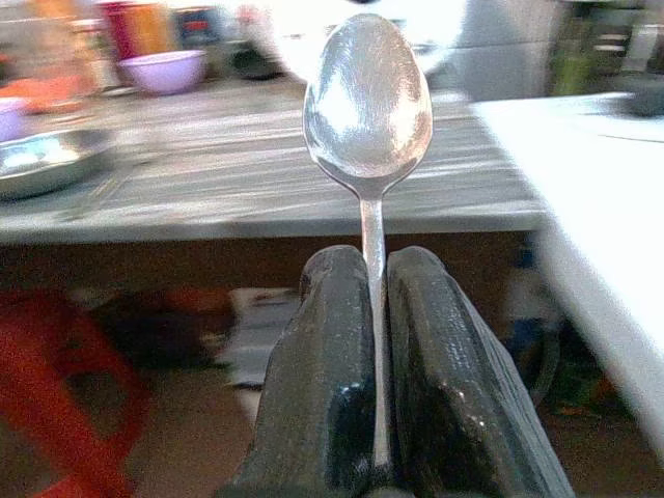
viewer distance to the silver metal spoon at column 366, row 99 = 12.0 cm
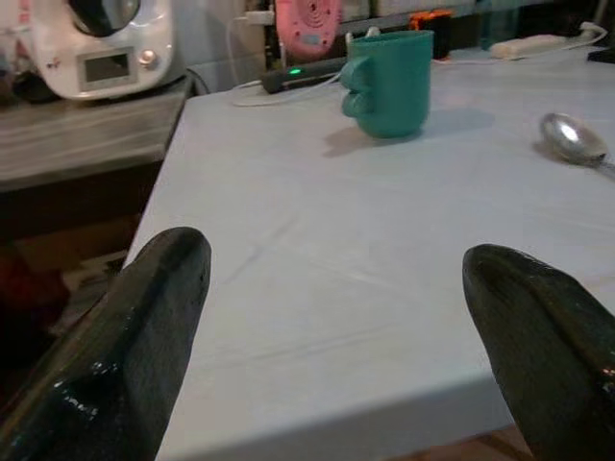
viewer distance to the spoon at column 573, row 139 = 30.1 cm
